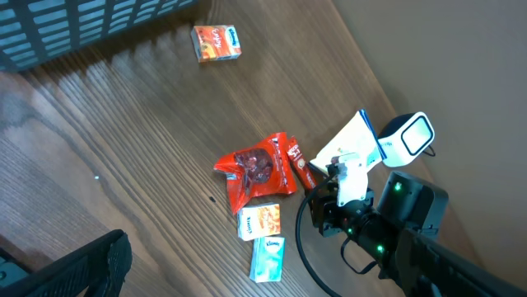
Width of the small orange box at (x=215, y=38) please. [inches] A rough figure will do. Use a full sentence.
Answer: For the small orange box at (x=215, y=38), the width is 3 inches.
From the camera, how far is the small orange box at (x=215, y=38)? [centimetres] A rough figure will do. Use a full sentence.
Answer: The estimated depth of the small orange box at (x=215, y=38) from the camera is 44 centimetres.
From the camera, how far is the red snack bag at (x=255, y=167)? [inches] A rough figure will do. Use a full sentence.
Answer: The red snack bag at (x=255, y=167) has a depth from the camera of 17 inches.
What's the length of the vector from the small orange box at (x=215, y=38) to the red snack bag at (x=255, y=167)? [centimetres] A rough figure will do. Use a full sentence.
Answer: In the real scene, the small orange box at (x=215, y=38) and the red snack bag at (x=255, y=167) are separated by 22 centimetres, point to point.
